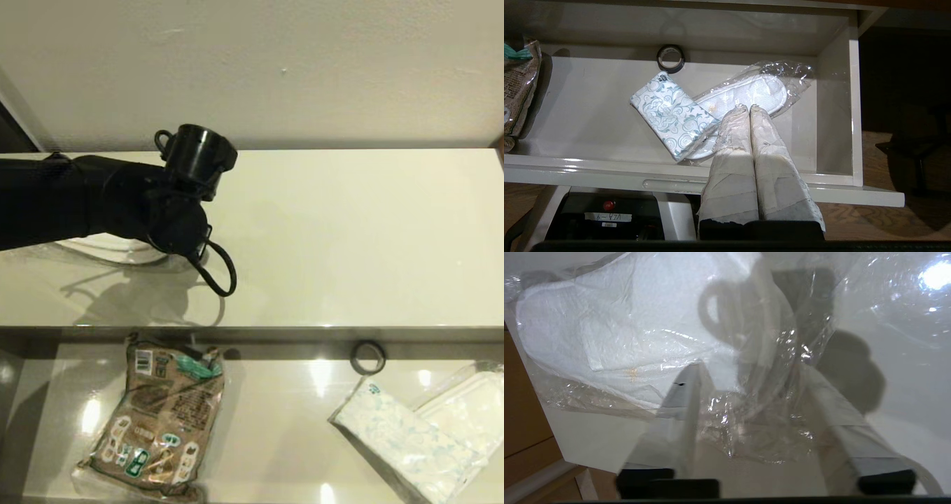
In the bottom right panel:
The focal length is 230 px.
Operator: Which one is more in the foreground, pixel (615,436) or pixel (582,456)? Reply in plain English.
Robot: Pixel (615,436) is closer.
Operator: Does pixel (587,454) fall at a range of less than 18 centimetres from the camera?
Robot: no
Operator: Find the difference in distance from the camera, pixel (571,416) versus pixel (581,261). Reply in plain English.
Robot: by 9.0 centimetres
